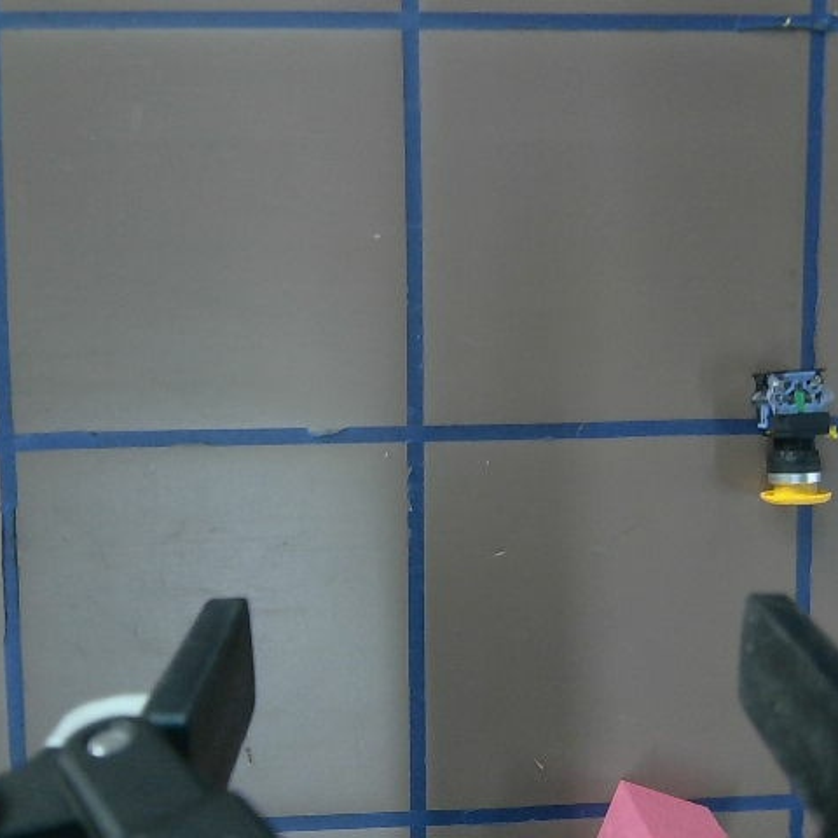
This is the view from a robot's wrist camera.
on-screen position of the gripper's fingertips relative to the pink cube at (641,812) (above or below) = above
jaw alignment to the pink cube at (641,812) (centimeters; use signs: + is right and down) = +10.0, +25.0
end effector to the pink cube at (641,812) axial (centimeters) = 26.8
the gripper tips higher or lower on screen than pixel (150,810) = higher
